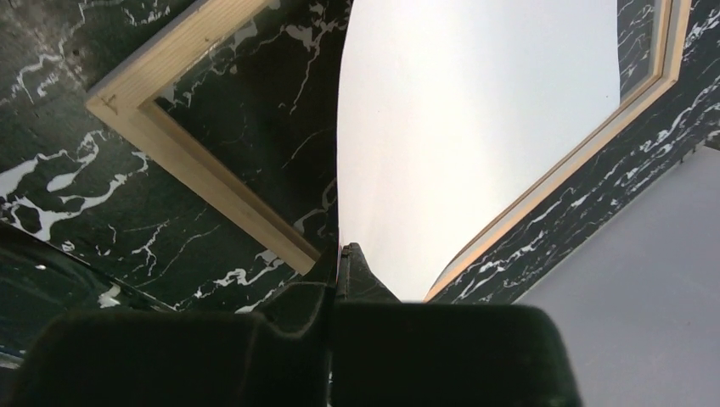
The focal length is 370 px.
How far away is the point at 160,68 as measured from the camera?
0.570ft

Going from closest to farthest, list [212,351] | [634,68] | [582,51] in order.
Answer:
[212,351], [582,51], [634,68]

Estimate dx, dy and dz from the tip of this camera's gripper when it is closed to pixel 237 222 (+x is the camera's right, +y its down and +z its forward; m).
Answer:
(-0.073, -0.007, 0.092)

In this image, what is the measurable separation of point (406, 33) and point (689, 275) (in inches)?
23.37

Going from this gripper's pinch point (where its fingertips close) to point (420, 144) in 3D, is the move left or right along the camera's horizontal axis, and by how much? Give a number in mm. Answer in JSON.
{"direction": "right", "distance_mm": 56}

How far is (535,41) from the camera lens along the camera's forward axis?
300 millimetres

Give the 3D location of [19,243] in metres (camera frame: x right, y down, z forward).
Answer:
(-0.190, 0.020, 0.202)

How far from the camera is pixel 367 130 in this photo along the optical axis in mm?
260

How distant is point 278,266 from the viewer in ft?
0.982

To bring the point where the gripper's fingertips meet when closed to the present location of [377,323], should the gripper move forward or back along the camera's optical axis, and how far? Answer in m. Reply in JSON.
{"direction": "back", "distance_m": 0.117}

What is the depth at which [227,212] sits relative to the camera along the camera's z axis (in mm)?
233

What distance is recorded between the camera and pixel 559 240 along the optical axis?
0.526 m

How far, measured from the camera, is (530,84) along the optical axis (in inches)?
12.71

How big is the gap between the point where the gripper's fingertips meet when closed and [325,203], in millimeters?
143

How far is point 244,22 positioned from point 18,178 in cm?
14.1

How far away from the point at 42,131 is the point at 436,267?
0.329 m

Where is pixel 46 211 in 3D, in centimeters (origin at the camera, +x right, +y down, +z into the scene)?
(-17.3, 0.2, 20.0)

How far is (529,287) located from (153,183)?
1.747 feet

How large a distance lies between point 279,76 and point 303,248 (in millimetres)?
130

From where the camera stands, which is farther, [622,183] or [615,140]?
[622,183]

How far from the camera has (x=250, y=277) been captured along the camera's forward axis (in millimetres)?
292

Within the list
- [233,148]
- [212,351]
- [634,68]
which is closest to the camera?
[212,351]

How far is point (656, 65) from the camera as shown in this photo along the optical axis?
39.1cm

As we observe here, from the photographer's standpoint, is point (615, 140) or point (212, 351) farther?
point (615, 140)

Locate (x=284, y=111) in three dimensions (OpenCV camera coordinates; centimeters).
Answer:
(-4.8, -6.1, 23.5)

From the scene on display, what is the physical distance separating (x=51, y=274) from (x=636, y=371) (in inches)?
25.99

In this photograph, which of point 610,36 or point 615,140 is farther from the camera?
point 615,140
